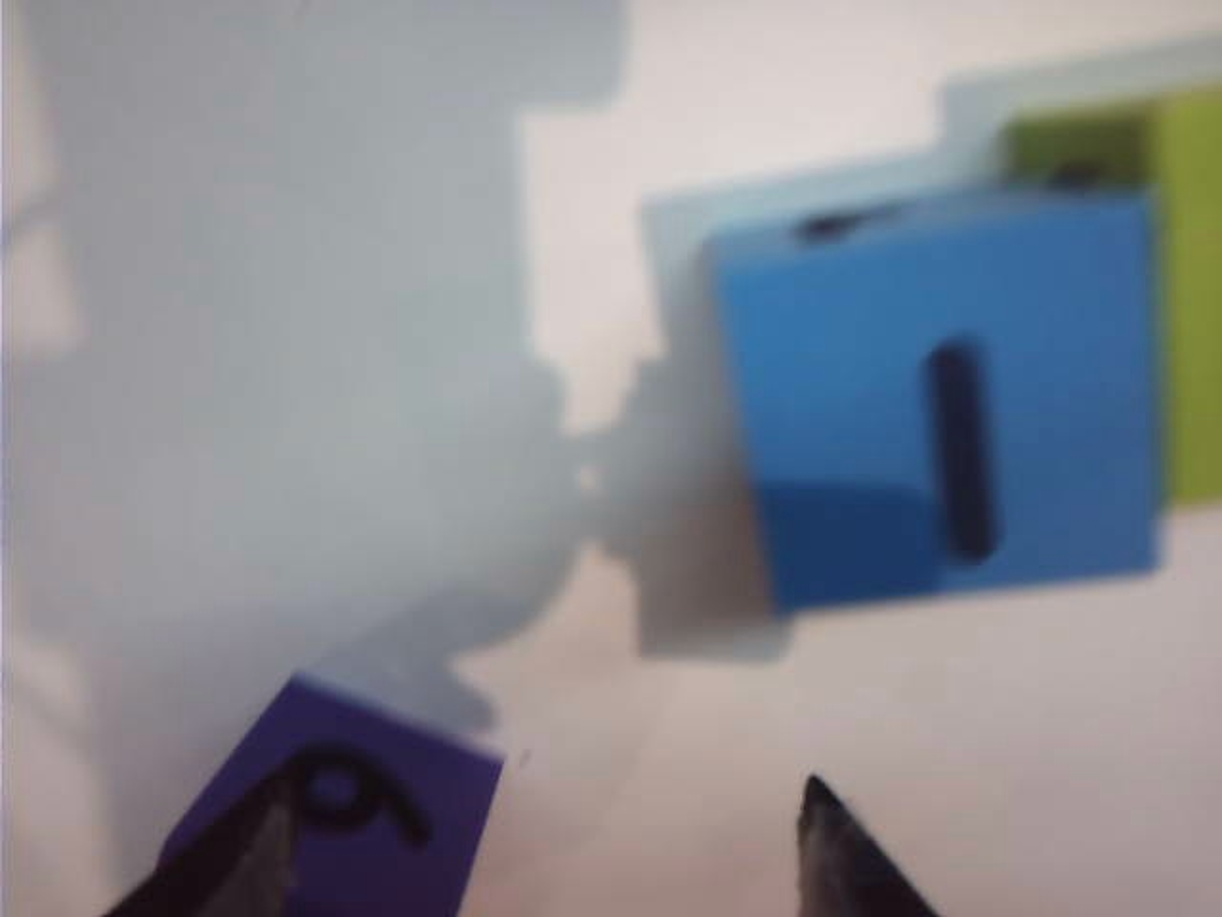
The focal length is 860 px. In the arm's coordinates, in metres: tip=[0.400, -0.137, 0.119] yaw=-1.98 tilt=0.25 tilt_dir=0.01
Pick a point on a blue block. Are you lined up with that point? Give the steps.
Blue block: pixel (944, 354)
Where the gripper would land: (624, 540)
Gap right in the picture ≈ 0.044 m
Gap up in the picture ≈ 0.047 m
Picture right, in the arm's axes = (cos(yaw), sin(yaw)) = (cos(-1.98), sin(-1.98)) = (-0.398, -0.917)
Picture up, in the arm's axes = (-sin(yaw), cos(yaw)) = (0.917, -0.398)
Move = gap right × picture right + gap up × picture up = 0.044 × (-0.398, -0.917) + 0.047 × (0.917, -0.398) = (0.026, -0.059) m
New position = tip + move = (0.400, -0.137) + (0.026, -0.059) = (0.426, -0.196) m
Distance to move = √(0.026² + (-0.059)²) = 0.064 m
Lined up (within 0.02 m)? 0.064 ≥ 0.02, so no
